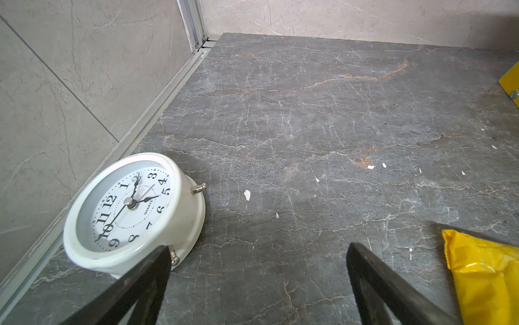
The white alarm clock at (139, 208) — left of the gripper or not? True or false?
True

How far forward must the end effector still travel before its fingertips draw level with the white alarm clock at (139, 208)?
0.043 m.

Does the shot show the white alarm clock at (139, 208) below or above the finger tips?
Above.

